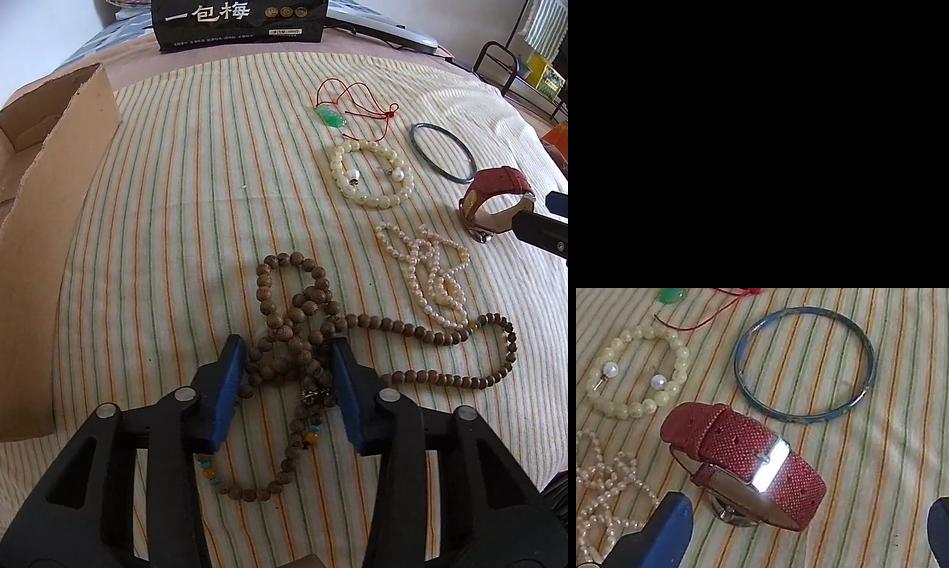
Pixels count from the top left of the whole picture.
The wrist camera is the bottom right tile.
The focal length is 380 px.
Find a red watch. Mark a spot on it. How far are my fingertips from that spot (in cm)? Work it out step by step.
Where the fingertips would meet: pixel (809, 499), depth ≈ 12.9 cm
Red watch: pixel (742, 461), depth ≈ 11.2 cm
Forward = object depth - fingertip depth = 11.2 - 12.9 = -1.7 cm
Right of the fingertips ≈ -2.1 cm
Down from the fingertips ≈ -1.7 cm
Total distance = √(forward² + right² + down²) = √((-1.7)² + (-2.1)² + (-1.7)²) = 3.2 cm
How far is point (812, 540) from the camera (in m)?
0.147
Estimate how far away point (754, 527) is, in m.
0.150
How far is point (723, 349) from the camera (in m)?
0.198
